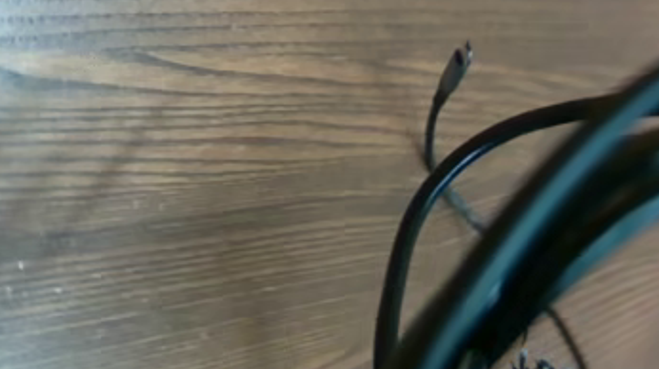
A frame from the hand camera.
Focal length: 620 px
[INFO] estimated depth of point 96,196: 246 millimeters
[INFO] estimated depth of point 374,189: 358 millimeters
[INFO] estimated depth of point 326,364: 356 millimeters
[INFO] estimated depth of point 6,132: 217 millimeters
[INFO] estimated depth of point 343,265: 351 millimeters
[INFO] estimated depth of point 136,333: 269 millimeters
